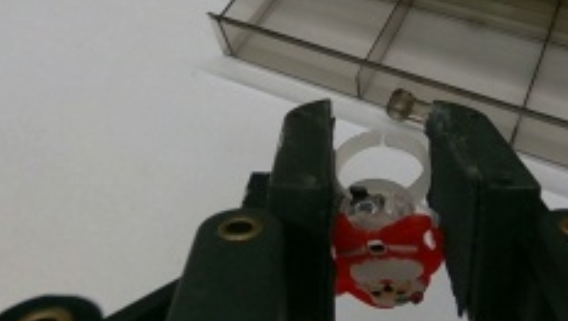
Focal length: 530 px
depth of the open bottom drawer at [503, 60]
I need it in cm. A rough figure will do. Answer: Approx. 24 cm.
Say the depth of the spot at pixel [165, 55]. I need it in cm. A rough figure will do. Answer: Approx. 29 cm.
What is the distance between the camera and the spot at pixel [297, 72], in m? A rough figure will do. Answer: Approx. 0.26 m.
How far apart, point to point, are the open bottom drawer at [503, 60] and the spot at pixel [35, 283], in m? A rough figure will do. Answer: Approx. 0.23 m.
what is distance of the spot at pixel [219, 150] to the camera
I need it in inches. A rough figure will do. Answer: Approx. 10 in.
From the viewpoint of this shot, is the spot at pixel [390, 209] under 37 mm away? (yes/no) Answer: No.
